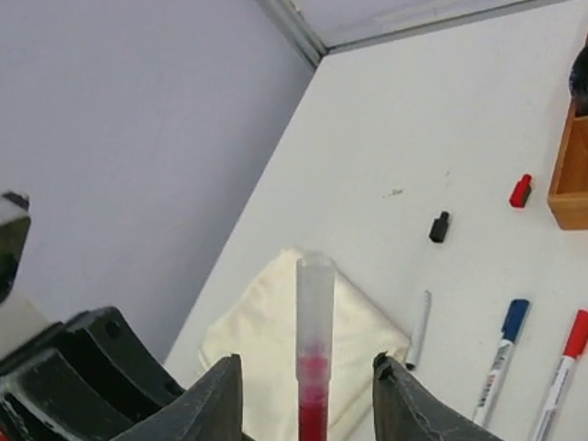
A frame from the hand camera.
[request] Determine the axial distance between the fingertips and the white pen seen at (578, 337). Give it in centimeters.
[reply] ~17.3 centimeters.
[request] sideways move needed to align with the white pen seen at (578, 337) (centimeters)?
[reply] Right by 21.3 centimeters.
